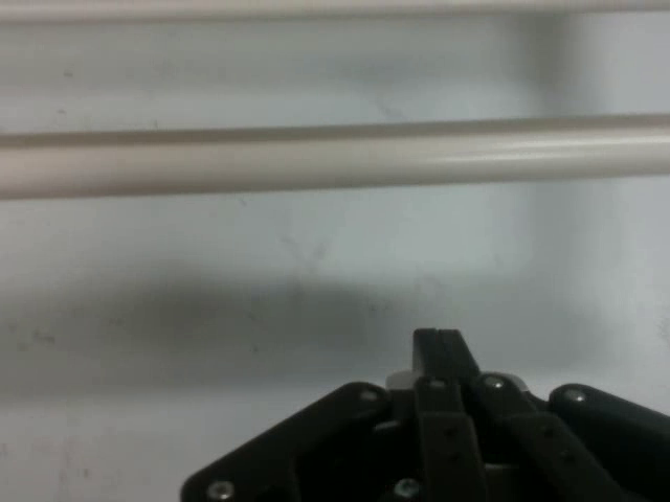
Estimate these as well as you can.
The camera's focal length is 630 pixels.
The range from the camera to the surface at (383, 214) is 308 mm.
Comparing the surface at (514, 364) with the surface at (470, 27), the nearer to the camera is the surface at (514, 364).
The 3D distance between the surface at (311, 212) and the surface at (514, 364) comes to 117 mm.
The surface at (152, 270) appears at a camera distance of 294 mm.
